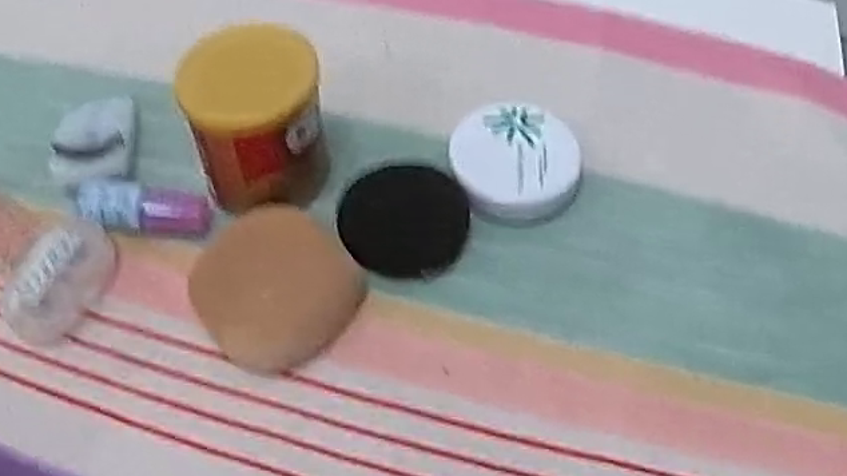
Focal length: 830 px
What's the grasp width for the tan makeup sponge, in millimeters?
61 millimeters
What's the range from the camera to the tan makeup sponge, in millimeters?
310 millimeters
